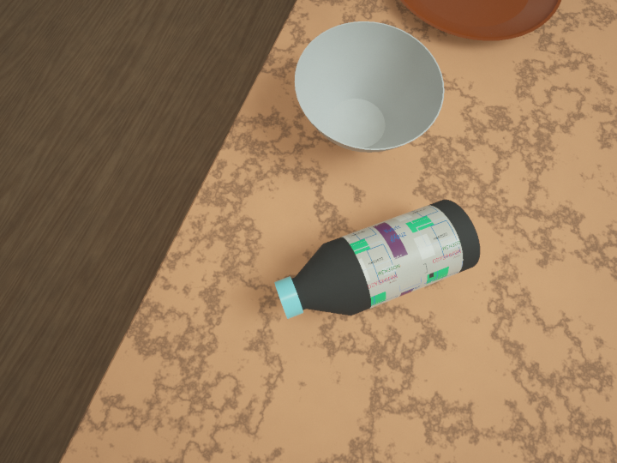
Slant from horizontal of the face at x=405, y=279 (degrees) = 43
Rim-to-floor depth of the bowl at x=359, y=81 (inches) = 2.3
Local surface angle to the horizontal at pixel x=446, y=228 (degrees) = 7
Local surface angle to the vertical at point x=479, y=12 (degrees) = 90
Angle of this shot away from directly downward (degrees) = 15
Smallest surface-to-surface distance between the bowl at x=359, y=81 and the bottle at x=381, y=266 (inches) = 2.1
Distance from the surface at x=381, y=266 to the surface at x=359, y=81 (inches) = 7.6
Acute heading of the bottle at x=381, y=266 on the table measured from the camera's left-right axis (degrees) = 21
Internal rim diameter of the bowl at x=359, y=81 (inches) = 4.8
